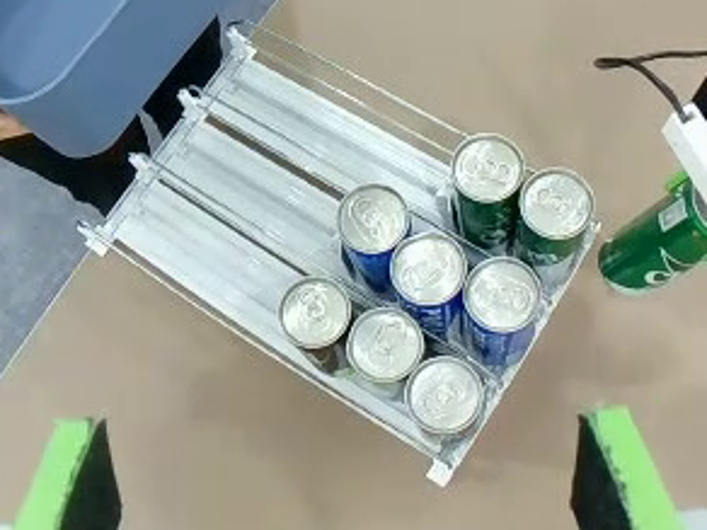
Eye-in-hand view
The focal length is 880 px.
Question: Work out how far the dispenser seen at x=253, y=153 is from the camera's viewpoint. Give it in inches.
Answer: 30.4 inches

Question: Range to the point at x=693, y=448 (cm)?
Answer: 65.9 centimetres

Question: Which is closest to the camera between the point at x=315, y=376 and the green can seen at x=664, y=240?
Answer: The green can seen at x=664, y=240

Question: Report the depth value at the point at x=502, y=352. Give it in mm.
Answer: 622 millimetres

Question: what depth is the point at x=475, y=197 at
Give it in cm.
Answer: 59.2 centimetres

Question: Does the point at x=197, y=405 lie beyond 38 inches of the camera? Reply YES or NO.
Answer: NO

